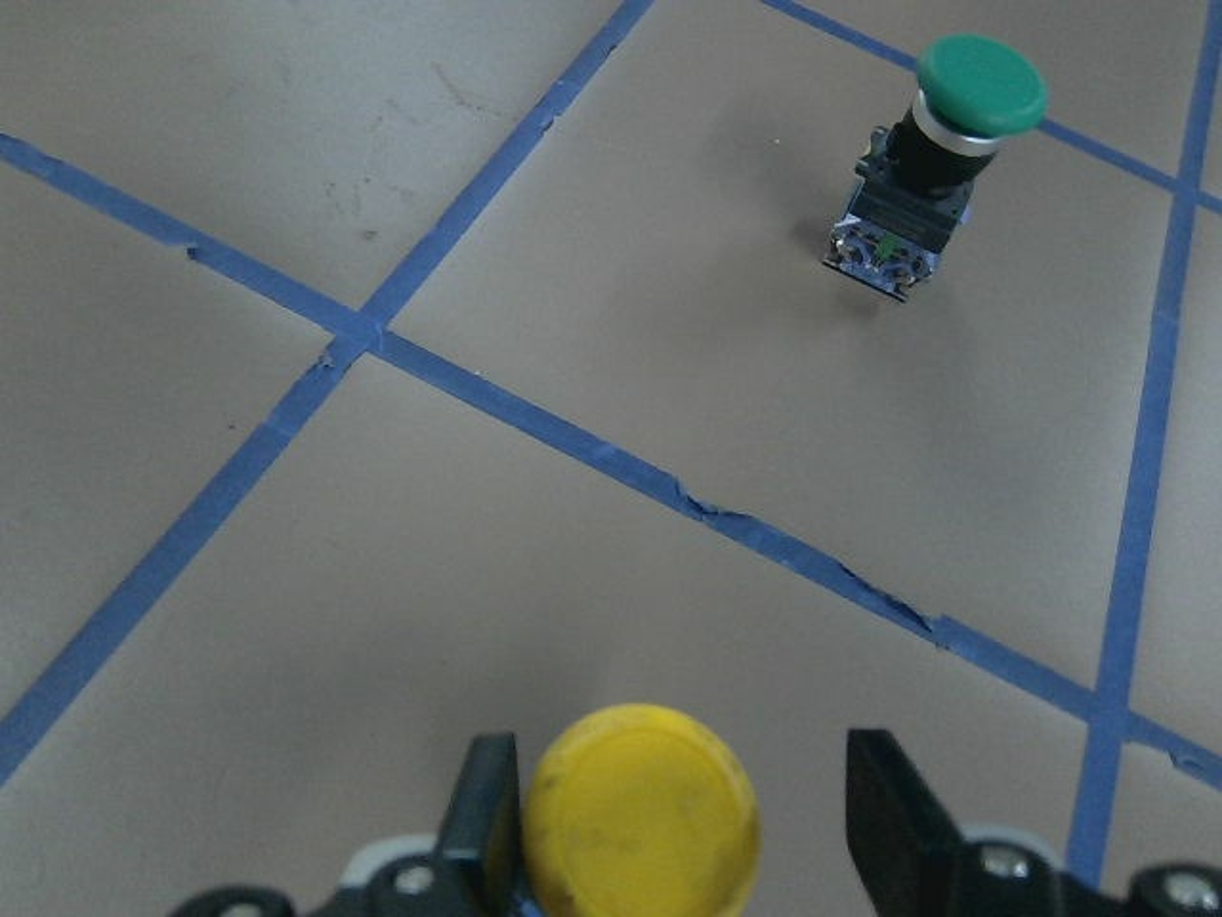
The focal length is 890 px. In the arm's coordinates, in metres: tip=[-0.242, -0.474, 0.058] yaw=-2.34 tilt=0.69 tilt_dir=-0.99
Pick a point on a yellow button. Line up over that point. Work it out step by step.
Yellow button: pixel (638, 816)
Where the gripper would land: (680, 778)
Gap right in the picture ≈ -0.011 m
Gap up in the picture ≈ -0.010 m
Picture right, in the arm's axes = (cos(yaw), sin(yaw)) = (cos(-2.34), sin(-2.34)) = (-0.696, -0.718)
Picture up, in the arm's axes = (-sin(yaw), cos(yaw)) = (0.718, -0.696)
Move = gap right × picture right + gap up × picture up = -0.011 × (-0.696, -0.718) + (-0.010) × (0.718, -0.696) = (0.000, 0.015) m
New position = tip + move = (-0.242, -0.474) + (0.000, 0.015) = (-0.242, -0.459) m
Length of the move = √(0.000² + 0.015²) = 0.015 m
Lined up before moving (within 0.02 m)? 0.015 < 0.02, so yes
